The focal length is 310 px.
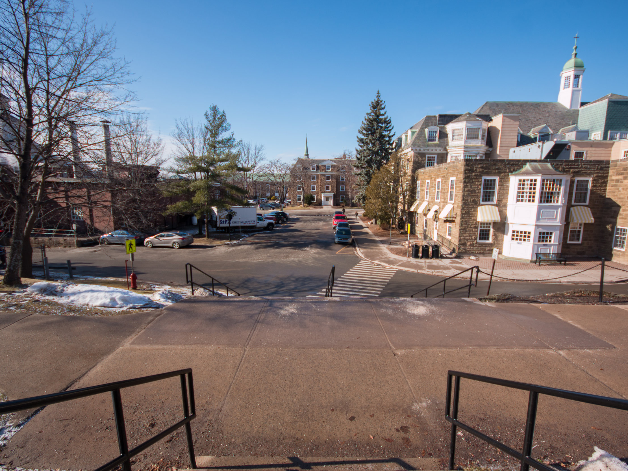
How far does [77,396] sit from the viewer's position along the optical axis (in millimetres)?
2195

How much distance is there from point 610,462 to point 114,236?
32822 millimetres

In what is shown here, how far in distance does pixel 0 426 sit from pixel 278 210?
188 feet

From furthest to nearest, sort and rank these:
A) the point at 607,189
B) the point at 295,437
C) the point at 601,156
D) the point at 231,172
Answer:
the point at 601,156
the point at 231,172
the point at 607,189
the point at 295,437

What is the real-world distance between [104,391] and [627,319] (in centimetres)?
1110

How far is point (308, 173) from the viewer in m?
76.0

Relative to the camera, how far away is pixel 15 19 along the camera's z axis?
379 inches

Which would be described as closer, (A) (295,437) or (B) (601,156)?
(A) (295,437)

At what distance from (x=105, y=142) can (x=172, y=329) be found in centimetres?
818

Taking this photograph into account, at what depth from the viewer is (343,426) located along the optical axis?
4120mm

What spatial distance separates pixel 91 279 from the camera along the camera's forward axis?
51.9ft

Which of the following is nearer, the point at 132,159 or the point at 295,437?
the point at 295,437

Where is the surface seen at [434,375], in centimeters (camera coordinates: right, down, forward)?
(208, 240, 529)

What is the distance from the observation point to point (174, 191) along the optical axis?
27452 mm

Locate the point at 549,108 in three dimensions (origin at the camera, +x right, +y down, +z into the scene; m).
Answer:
(31.96, -17.19, 41.63)

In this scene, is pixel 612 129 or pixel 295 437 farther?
pixel 612 129

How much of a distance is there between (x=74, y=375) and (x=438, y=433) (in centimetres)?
560

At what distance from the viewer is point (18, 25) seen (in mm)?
9717

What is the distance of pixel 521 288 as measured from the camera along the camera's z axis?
15712mm

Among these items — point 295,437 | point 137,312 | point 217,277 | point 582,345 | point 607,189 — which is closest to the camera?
point 295,437

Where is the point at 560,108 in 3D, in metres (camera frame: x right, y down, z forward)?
(33.60, -17.24, 41.74)

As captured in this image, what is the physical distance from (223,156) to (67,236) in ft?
53.7

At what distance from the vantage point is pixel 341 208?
7036 cm
